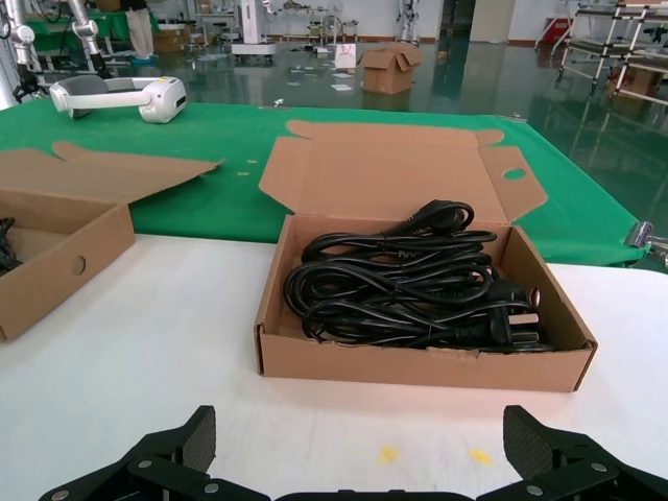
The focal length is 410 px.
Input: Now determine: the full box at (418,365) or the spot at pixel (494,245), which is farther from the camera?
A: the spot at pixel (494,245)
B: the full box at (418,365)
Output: A
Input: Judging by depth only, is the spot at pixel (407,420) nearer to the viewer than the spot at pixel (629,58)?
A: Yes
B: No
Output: A
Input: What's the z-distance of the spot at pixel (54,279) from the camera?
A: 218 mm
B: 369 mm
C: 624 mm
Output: B
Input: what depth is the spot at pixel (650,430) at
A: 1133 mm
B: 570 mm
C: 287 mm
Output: C
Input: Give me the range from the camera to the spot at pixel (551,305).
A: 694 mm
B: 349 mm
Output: B
